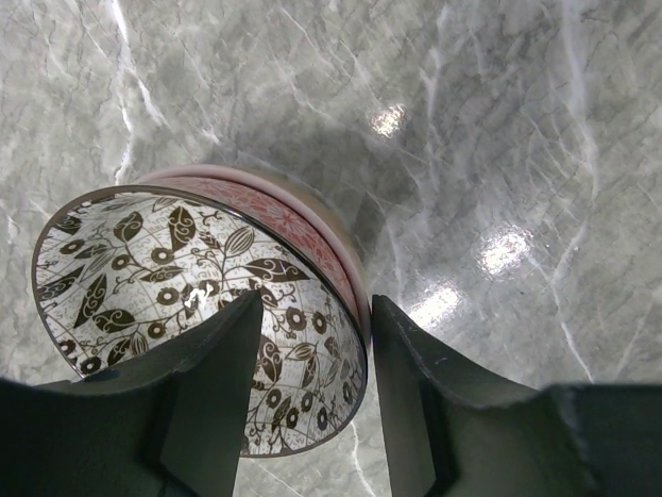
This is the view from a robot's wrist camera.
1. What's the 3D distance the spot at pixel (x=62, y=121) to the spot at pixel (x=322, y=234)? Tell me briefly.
The distance from the spot at pixel (x=62, y=121) to the spot at pixel (x=322, y=234) is 163 mm.
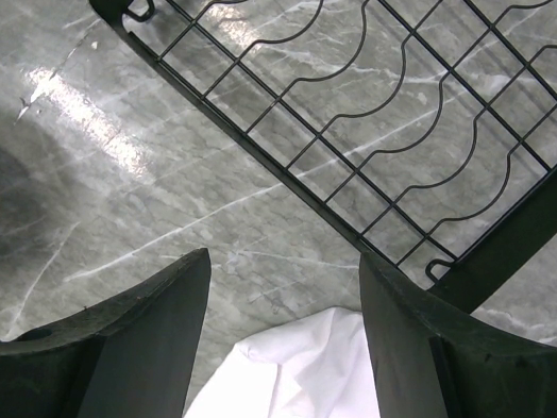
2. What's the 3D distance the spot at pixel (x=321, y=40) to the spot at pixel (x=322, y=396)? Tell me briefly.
The distance from the spot at pixel (x=321, y=40) to the spot at pixel (x=322, y=396) is 262 mm.
